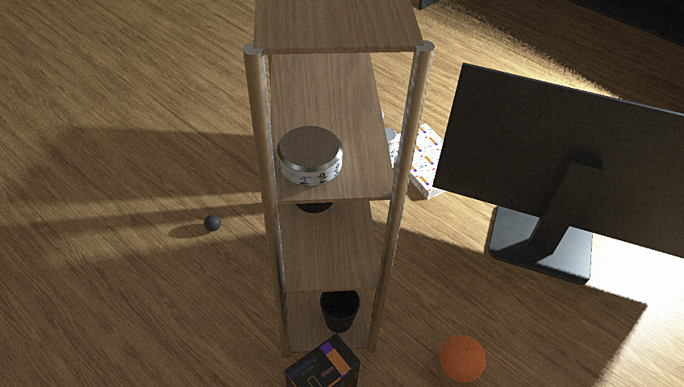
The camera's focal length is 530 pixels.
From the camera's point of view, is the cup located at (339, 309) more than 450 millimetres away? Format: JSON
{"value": true}
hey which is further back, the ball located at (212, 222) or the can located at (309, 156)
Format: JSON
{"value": "ball"}
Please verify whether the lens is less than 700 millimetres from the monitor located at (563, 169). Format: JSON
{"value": false}
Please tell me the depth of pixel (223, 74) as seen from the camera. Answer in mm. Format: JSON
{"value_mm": 1563}
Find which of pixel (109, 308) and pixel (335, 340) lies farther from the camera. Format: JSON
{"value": "pixel (109, 308)"}
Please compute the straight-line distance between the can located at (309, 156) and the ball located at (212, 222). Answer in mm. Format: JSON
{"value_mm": 561}
